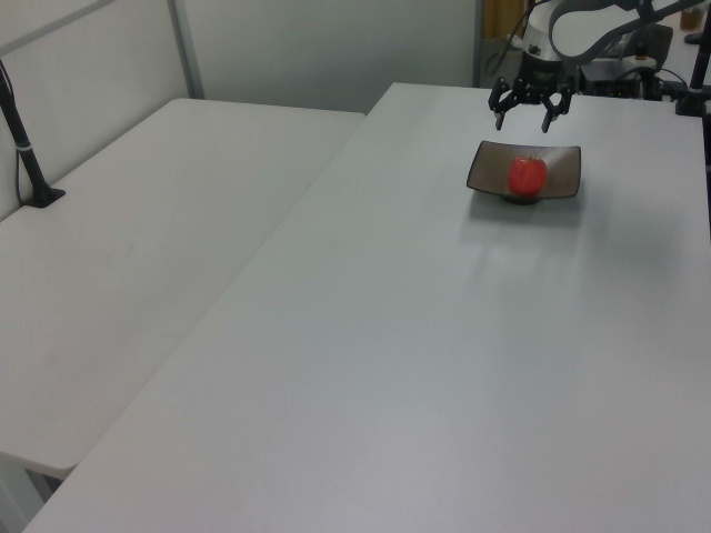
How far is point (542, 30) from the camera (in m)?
1.16
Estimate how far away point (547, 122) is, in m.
1.32
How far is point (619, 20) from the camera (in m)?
0.99
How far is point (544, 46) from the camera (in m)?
1.17
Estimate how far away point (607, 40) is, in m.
1.02
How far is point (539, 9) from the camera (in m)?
1.15
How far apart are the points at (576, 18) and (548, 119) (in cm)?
31.0
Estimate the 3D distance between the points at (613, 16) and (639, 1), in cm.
3.9
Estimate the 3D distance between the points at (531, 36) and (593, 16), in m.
0.18
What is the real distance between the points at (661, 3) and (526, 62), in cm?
29.8
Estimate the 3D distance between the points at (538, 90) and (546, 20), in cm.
14.9
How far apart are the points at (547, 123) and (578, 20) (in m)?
0.32
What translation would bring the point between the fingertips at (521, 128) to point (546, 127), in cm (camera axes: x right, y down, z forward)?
4.4, 0.1, -1.4
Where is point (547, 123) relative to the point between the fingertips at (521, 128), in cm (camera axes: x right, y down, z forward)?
4.5, -0.5, -2.0
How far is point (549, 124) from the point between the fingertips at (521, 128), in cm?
5.3
